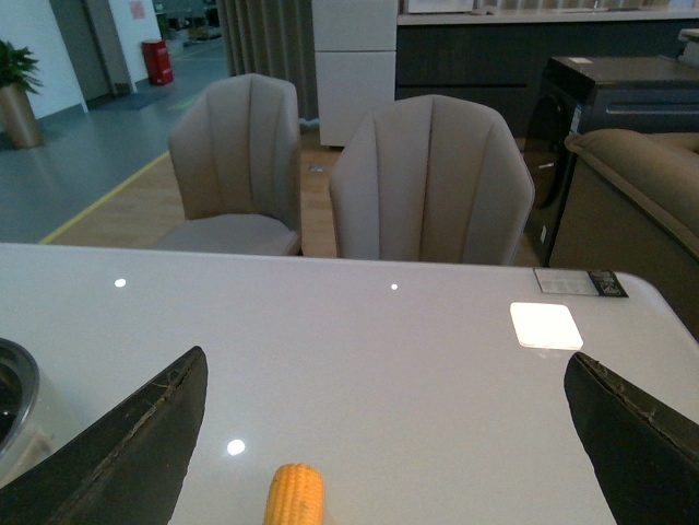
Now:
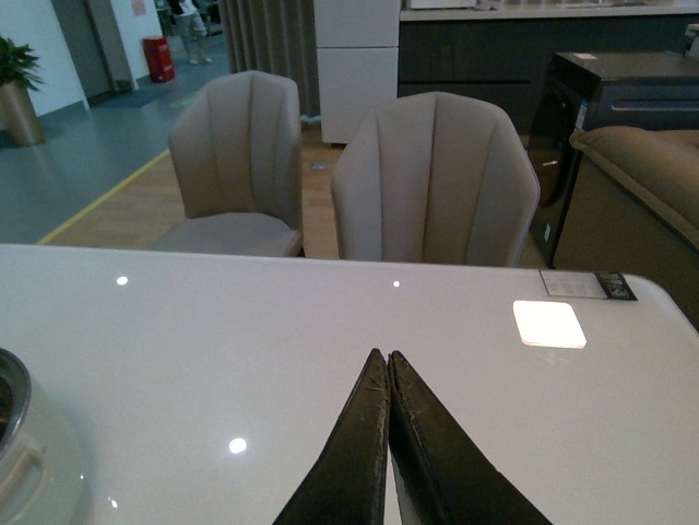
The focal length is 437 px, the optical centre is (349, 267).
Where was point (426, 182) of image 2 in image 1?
[423, 183]
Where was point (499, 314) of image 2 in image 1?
[495, 313]
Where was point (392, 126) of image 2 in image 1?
[389, 128]
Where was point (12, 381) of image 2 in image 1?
[21, 373]
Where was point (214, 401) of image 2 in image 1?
[215, 396]
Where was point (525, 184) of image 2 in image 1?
[520, 185]
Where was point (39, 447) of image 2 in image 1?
[48, 434]
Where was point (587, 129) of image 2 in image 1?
[581, 132]
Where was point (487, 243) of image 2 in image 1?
[483, 243]
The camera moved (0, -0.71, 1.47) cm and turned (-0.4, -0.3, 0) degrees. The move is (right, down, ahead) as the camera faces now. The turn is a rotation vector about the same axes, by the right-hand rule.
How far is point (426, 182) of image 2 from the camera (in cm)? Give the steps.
In image 1: (423, 183)
Lens distortion: small
Corrected for the turn = (423, 183) rotated by (0.4, 0.3, 0) degrees = (425, 180)
Parallax in y = 180 - 182 = -2 px, too small to triangulate
Estimated depth ≈ 101.1 cm
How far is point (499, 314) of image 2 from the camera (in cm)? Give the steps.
In image 1: (495, 313)
Lens distortion: small
Corrected for the turn = (495, 313) rotated by (0.4, 0.3, 0) degrees = (497, 310)
Parallax in y = 310 - 314 = -4 px, too small to triangulate
Estimated depth ≈ 67.4 cm
